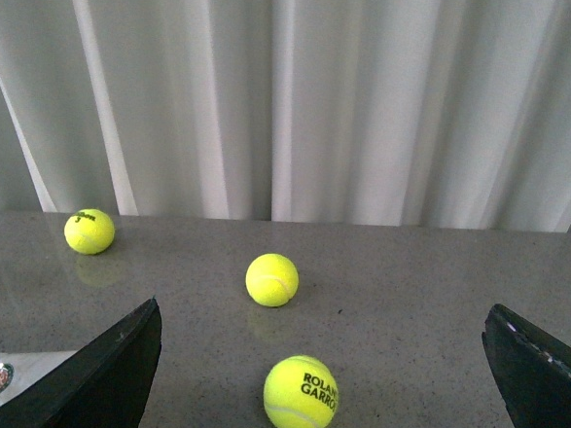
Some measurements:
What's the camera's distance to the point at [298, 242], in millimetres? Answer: 650 mm, roughly.
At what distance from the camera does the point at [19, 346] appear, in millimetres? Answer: Close to 433 mm.
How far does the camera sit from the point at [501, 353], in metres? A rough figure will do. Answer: It's about 0.09 m away.
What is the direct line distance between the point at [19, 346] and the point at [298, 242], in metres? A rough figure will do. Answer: It's about 0.40 m.
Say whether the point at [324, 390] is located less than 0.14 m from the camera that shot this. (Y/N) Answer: N
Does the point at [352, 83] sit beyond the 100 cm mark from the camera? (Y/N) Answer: N
